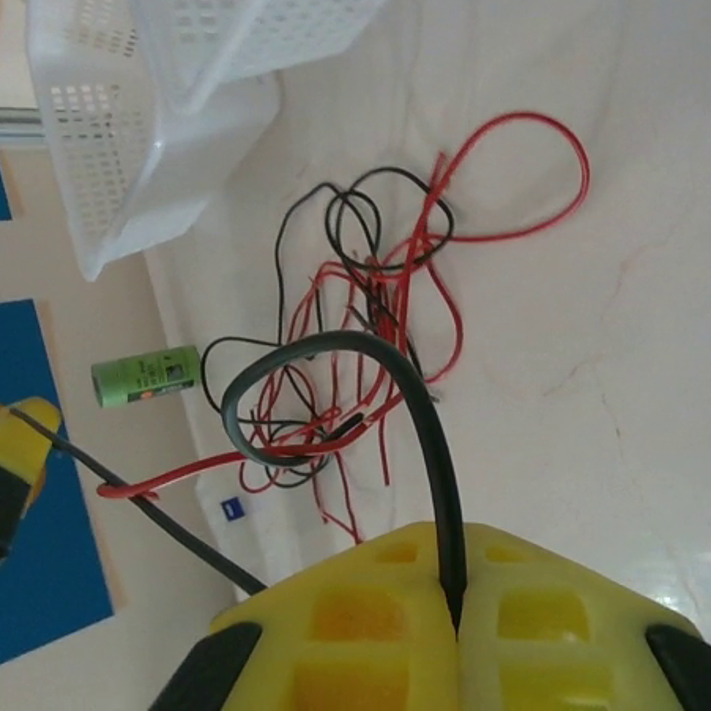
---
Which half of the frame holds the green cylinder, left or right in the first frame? left
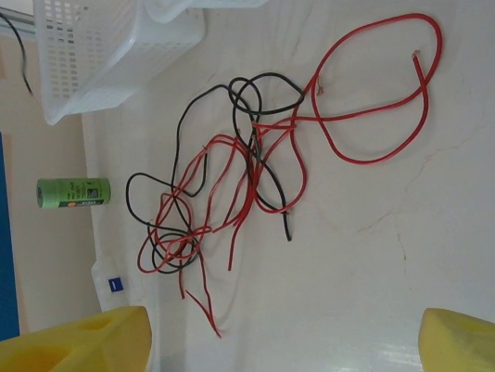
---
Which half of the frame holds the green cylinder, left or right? left
